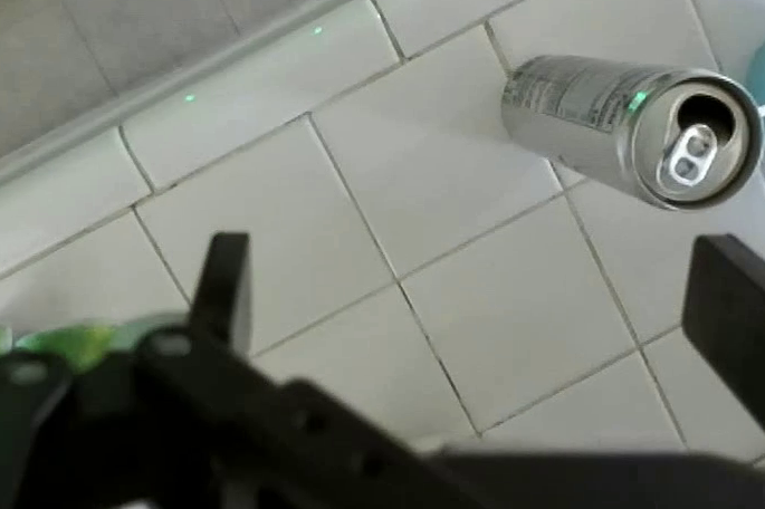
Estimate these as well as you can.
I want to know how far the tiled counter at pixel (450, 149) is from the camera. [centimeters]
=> I'd say 46.4 cm.
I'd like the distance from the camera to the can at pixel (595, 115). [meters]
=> It's 0.344 m away.
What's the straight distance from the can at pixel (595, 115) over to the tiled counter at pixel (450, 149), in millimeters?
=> They're about 128 mm apart.
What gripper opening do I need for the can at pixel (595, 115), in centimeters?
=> 5.6 cm, roughly.
